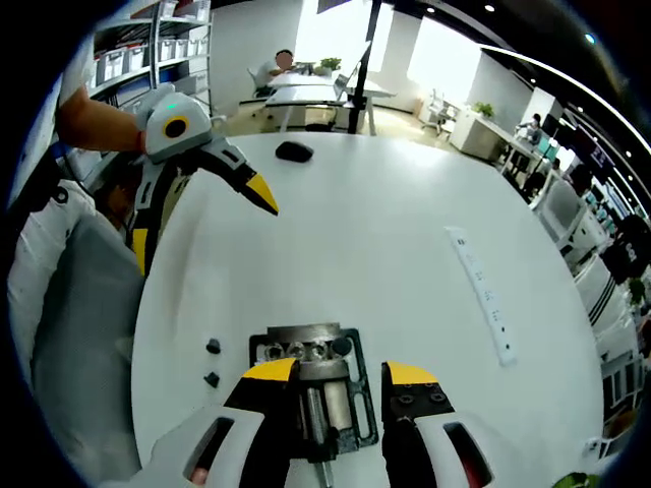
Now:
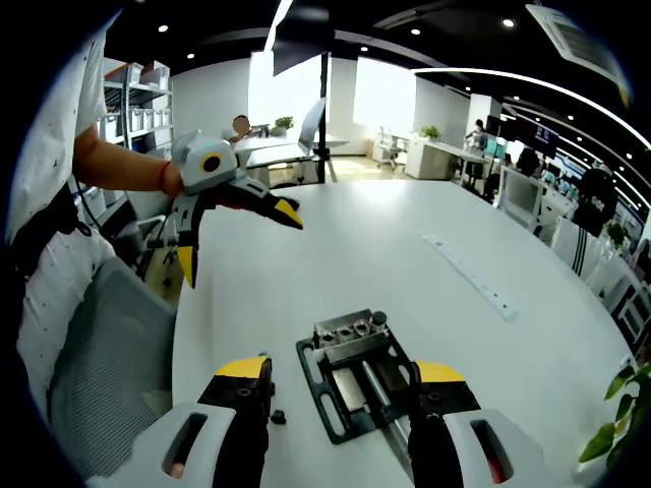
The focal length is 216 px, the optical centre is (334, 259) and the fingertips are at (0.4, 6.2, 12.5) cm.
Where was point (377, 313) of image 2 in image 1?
[343, 337]
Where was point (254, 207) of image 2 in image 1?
[228, 179]
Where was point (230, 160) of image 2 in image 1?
[201, 122]
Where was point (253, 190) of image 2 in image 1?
[227, 159]
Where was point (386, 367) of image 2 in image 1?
[336, 398]
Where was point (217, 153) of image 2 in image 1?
[182, 115]
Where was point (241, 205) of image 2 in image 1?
[217, 173]
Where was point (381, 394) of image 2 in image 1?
[318, 431]
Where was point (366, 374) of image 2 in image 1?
[309, 403]
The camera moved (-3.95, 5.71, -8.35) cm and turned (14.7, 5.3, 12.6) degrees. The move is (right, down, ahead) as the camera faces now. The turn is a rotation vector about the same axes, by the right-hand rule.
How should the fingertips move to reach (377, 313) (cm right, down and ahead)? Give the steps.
Match in image 1: (343, 337)
Lens distortion: small
Corrected for the turn = (343, 337) rotated by (-14.7, -5.3, -12.6) degrees = (349, 405)
Parallax in y = 405 - 313 = 92 px
Pixels from centre = 405 - 259 = 146 px
Depth = (focal length · move down - pixels from centre · move ahead) / parallax = (216 · 5.71 - 146 · (-8.35)) / 92 = (1233.36 - (-1219.1)) / 92 = 2452.46 / 92 = 26.7 cm
Right of the camera ≈ 5.5 cm
Down from the camera ≈ 6.9 cm
Offset = (right, down, depth) - fingertips = (5.5, 6.9, 26.7) - (0.4, 6.2, 12.5) = (5.1, 0.7, 14.2) cm
Would closing now pinch that exact spot? no
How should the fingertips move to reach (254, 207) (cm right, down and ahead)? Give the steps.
Match in image 1: (228, 179)
Lens distortion: too large to triangulate
Depth by eye ≈ 27.9 cm
Right of the camera ≈ -11.1 cm
Down from the camera ≈ -7.2 cm
Offset = (right, down, depth) - fingertips = (-11.1, -7.2, 27.9) - (0.4, 6.2, 12.5) = (-11.5, -13.4, 15.4) cm
Would closing now pinch that exact spot? no
